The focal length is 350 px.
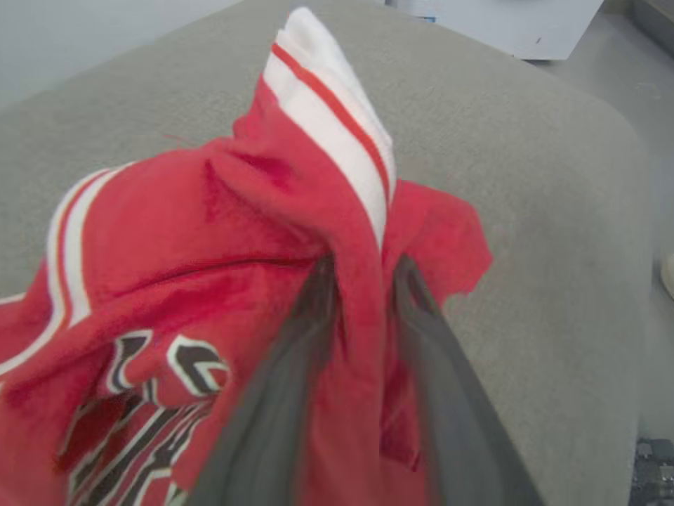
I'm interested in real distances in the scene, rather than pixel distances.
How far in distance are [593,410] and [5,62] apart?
2.031 ft

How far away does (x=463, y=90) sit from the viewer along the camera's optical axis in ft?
1.160

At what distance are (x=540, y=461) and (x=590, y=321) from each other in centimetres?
10.2

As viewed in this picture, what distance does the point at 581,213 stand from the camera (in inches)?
10.43

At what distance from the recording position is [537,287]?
219mm

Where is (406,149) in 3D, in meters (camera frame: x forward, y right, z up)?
(0.281, 0.058, 0.087)

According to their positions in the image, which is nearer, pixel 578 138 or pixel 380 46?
pixel 578 138

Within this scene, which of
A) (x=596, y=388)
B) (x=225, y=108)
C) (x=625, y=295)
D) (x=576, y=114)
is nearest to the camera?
(x=596, y=388)

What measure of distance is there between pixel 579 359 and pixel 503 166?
0.166m

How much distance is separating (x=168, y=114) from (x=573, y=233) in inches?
13.35

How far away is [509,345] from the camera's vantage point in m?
0.194

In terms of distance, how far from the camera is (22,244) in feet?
0.680

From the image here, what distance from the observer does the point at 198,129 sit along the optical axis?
0.902ft

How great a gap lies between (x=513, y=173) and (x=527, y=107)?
12.5 centimetres

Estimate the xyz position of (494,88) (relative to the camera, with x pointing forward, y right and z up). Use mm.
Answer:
(363, 177, 186)

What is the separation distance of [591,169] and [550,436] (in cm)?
25.5

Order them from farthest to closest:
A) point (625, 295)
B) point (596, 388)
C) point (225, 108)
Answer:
point (225, 108) → point (625, 295) → point (596, 388)

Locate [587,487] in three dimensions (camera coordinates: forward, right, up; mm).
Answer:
(164, 131, -124)

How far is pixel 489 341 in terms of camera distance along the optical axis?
19.3 centimetres

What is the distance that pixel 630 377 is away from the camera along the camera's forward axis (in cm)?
19.9

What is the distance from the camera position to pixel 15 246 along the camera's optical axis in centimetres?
20.7

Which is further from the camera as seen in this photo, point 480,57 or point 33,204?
point 480,57

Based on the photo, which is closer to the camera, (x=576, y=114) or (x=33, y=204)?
(x=33, y=204)
